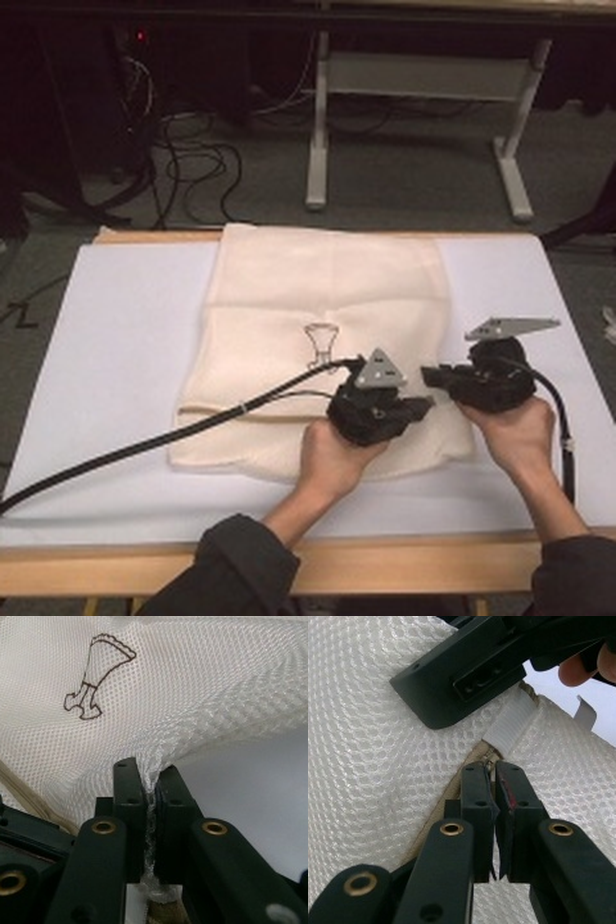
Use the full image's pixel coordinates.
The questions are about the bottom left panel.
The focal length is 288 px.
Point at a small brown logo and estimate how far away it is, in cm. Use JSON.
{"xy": [98, 673], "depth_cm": 25.3}
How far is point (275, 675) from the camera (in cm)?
14.3
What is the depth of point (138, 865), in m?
0.086
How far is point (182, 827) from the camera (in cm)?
8.2
